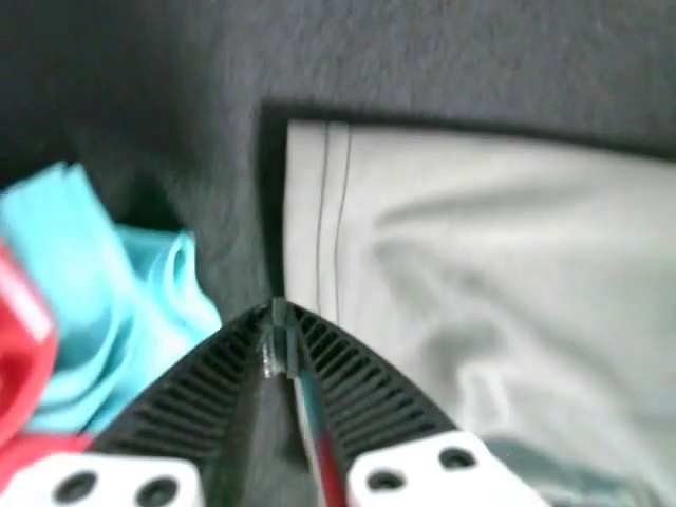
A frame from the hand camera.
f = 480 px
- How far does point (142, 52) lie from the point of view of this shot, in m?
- 0.15 metres
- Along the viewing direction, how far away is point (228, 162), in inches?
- 6 inches
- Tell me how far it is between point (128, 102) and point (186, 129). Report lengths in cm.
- 2 centimetres
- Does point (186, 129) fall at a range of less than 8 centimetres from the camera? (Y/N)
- N
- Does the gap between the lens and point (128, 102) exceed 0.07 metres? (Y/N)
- Y
